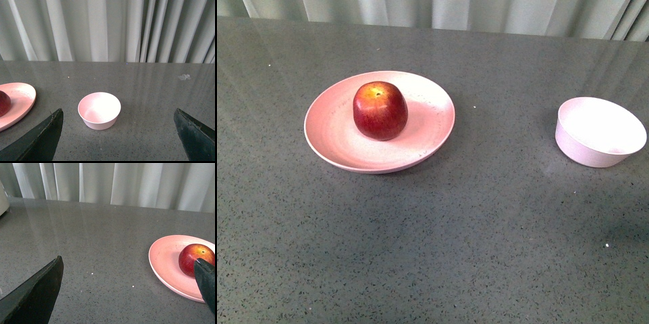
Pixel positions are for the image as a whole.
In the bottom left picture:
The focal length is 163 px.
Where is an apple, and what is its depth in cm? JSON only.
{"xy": [193, 256], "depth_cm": 36.6}
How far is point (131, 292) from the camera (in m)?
0.358
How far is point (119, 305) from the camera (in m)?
0.330
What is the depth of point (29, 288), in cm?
7.1
